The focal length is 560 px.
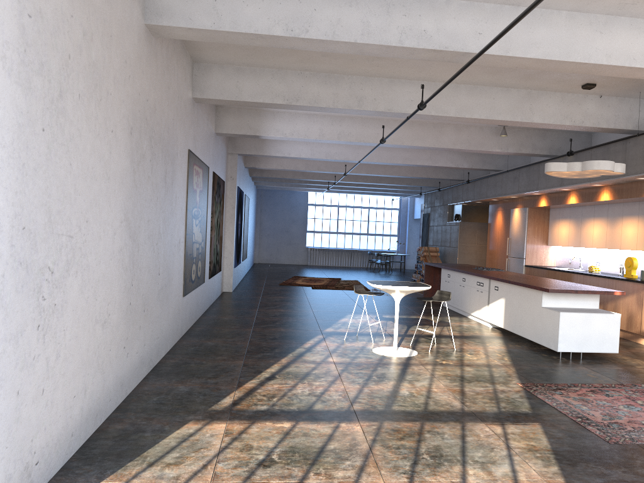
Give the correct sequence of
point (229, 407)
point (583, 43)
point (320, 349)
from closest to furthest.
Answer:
point (229, 407)
point (583, 43)
point (320, 349)

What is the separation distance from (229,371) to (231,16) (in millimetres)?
3693

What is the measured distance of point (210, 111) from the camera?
33.5 feet

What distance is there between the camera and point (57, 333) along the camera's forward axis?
11.3ft

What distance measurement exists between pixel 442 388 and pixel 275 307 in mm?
6136

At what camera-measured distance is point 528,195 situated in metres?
13.2

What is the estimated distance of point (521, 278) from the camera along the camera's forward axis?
978cm

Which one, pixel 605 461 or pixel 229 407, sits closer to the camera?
pixel 605 461

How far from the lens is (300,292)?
14.6 metres

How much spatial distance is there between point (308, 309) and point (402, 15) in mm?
7146

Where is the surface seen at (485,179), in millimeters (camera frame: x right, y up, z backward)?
(3784, 2012, -15115)

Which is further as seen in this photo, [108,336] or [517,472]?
[108,336]

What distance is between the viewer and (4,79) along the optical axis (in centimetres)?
266

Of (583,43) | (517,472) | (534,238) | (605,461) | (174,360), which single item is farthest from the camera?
(534,238)

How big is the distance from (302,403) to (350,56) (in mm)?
4660

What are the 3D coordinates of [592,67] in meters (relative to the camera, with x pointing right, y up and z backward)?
(2.60, 1.96, -5.88)

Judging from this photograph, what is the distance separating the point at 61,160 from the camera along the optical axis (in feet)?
11.1

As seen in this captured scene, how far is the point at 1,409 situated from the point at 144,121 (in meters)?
3.33

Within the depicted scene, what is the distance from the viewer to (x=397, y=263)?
2781cm

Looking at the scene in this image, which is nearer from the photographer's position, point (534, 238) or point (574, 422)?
point (574, 422)

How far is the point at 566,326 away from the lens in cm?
767

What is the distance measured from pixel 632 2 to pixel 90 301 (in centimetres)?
558

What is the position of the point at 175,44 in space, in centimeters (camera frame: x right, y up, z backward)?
(-205, 250, -667)
